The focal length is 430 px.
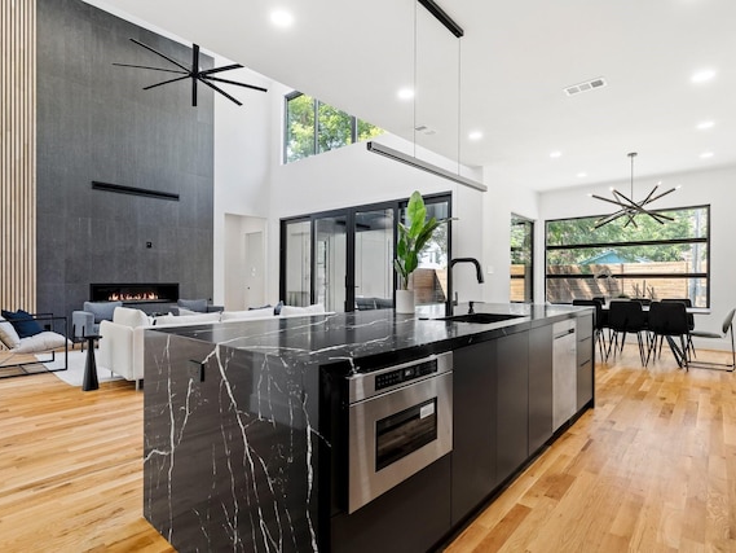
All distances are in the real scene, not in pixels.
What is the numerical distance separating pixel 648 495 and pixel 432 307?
174cm

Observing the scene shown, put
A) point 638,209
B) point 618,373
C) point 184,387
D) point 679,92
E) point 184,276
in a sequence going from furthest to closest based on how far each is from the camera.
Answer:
point 184,276 > point 638,209 > point 618,373 > point 679,92 > point 184,387

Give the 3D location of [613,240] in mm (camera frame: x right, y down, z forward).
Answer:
(4268, -629, 7555)

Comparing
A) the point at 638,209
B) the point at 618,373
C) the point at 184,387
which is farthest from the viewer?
the point at 638,209

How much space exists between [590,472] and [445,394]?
57.0 inches

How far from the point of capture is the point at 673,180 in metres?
6.87

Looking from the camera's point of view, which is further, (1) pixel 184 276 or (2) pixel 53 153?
(1) pixel 184 276

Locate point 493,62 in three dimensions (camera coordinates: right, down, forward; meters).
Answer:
(0.99, -1.68, 3.41)

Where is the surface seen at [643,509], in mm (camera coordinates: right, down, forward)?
(1329, 1124, 2100)

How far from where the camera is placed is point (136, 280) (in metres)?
7.64

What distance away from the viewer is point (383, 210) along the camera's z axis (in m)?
7.43

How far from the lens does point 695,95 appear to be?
3.93 metres

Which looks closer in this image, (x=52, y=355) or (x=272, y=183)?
(x=52, y=355)

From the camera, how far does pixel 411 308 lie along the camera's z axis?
110 inches

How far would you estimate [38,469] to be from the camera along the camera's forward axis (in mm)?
2443

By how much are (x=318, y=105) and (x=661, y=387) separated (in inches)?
298

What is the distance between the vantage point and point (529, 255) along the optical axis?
813cm

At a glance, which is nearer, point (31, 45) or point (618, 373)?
point (618, 373)

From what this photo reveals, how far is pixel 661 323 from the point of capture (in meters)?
5.53

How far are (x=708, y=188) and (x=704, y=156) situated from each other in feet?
3.28

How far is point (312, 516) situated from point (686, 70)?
422 cm

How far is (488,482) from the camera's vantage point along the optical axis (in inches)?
80.8

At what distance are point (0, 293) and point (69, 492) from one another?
223 inches
